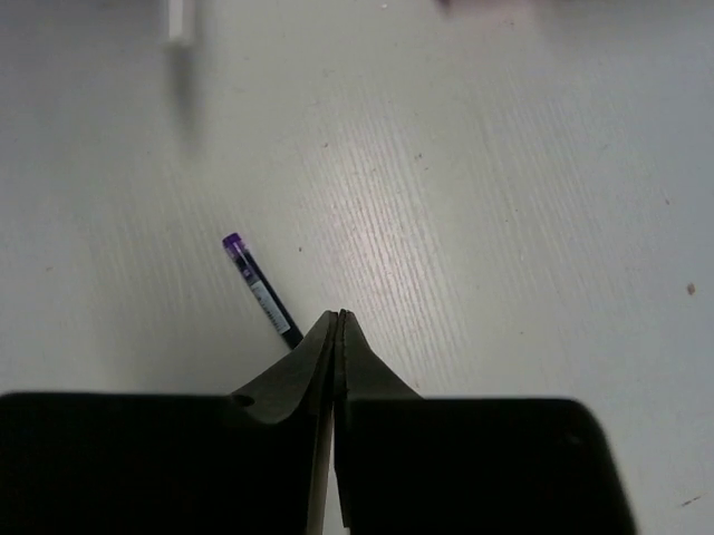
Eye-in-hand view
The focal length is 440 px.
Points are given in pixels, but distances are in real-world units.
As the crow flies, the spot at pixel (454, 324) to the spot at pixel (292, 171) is 124 millimeters.
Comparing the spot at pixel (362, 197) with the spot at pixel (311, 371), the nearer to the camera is the spot at pixel (311, 371).
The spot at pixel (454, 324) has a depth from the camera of 246 millimeters.
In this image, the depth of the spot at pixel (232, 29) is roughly 240 millimeters.
